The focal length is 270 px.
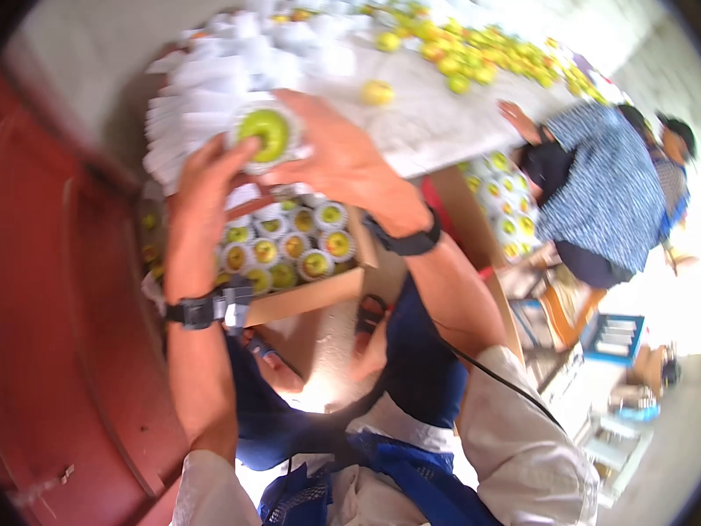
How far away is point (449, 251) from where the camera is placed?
0.265 metres

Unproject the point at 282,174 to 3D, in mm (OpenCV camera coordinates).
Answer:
(-70, -92, 262)

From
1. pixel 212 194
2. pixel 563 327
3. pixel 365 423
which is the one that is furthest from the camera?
pixel 563 327

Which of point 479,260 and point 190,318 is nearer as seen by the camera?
point 190,318

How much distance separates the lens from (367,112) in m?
0.505

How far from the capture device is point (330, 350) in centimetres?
80.3

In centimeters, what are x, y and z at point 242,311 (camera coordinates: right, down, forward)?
(-12.1, 5.4, 28.2)

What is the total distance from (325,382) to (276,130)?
0.724 m

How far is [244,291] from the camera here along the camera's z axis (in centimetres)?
27.5

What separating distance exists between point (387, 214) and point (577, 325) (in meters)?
0.855

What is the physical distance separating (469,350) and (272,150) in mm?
355

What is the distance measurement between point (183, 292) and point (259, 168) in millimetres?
155

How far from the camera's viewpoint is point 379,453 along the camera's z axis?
32.1 cm

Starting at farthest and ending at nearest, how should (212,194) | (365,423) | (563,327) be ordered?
1. (563,327)
2. (365,423)
3. (212,194)

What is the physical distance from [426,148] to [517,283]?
0.761 m

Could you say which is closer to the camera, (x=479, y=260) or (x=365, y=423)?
(x=365, y=423)

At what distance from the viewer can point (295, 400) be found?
750 millimetres

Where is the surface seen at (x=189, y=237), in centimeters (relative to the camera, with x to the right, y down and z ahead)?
(-15.4, -2.5, 22.4)

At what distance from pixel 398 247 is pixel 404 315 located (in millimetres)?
216

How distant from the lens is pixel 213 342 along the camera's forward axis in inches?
10.45

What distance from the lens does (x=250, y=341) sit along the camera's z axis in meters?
0.740

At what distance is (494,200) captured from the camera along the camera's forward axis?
0.703 meters

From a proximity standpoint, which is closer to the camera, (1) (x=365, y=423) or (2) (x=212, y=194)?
(2) (x=212, y=194)
